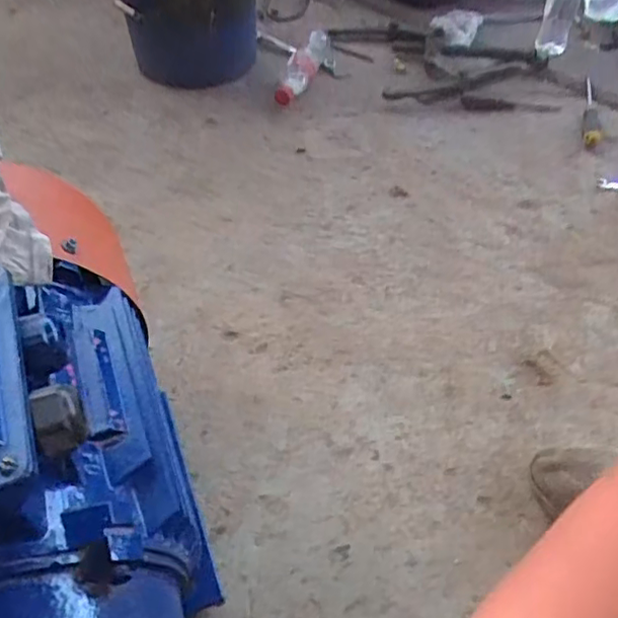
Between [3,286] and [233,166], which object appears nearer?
[3,286]

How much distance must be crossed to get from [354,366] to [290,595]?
288 millimetres

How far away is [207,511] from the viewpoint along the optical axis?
0.685 m

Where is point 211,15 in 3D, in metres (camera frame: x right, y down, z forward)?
(-0.174, -0.523, 1.120)

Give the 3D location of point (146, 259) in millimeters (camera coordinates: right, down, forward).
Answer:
(-236, -71, 912)

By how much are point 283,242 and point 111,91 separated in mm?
555

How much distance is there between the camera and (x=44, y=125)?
1.104 m

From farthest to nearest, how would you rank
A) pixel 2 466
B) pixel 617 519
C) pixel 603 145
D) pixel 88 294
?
pixel 603 145 > pixel 88 294 > pixel 617 519 > pixel 2 466

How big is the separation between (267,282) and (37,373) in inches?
20.29

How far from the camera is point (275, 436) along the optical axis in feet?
2.445

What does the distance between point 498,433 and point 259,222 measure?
45.7 centimetres

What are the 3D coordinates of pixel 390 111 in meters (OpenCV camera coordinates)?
(0.140, -0.339, 1.081)

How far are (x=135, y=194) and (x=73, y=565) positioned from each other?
717 mm

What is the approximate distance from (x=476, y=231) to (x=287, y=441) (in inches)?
16.98

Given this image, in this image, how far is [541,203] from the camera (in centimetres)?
96.8

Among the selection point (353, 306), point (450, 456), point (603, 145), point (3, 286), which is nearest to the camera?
point (3, 286)

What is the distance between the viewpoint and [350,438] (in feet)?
2.448

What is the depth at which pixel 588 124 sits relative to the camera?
1.040 meters

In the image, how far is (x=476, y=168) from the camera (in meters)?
0.988

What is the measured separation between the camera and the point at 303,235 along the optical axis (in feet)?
3.055

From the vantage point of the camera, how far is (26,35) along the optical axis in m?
1.240

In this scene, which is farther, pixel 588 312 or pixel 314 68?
pixel 314 68

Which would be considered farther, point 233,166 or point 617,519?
point 233,166
